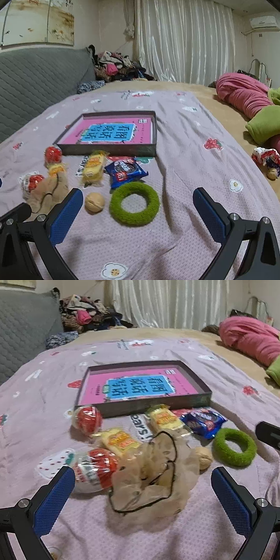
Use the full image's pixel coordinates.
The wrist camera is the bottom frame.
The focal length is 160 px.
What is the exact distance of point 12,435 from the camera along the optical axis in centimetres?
26.8

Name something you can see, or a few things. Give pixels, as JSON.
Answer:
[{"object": "beige mesh bag", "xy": [152, 477]}]

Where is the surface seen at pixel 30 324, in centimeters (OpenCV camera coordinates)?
(-77.3, -66.9, 80.6)

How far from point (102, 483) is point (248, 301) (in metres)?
3.915

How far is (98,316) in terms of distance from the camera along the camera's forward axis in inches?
63.98

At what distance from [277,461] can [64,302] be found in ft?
7.715

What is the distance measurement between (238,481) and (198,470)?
0.078 meters

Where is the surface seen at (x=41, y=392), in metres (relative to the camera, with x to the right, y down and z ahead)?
(-0.289, -0.080, 0.414)

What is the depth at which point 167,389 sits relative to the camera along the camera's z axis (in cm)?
41.3

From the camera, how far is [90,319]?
57.62 inches

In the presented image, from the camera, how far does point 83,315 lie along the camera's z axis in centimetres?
145.4

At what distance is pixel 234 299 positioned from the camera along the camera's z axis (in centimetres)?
212.9

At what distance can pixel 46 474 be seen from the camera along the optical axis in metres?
0.205

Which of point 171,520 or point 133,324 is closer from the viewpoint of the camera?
point 171,520

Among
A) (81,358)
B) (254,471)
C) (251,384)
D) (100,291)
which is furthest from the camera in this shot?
(100,291)

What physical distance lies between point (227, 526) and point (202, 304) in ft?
10.369

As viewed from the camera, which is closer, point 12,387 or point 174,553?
point 174,553

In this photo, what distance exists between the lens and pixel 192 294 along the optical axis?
207.6 centimetres
